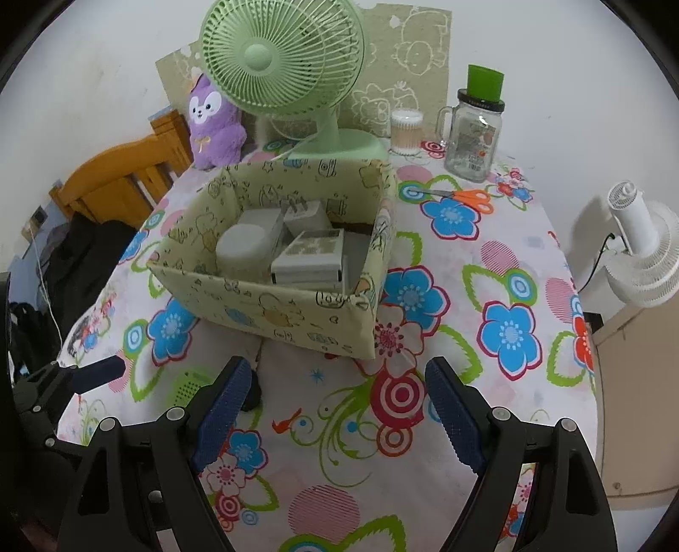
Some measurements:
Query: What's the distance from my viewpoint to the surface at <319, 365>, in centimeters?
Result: 22.7 cm
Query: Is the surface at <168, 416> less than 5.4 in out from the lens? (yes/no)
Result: yes
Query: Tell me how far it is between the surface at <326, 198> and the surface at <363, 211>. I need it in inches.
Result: 1.6 in
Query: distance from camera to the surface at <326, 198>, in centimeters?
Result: 26.3 cm
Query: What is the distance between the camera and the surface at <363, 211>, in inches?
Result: 10.5 in
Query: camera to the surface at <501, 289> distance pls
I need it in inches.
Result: 9.7 in
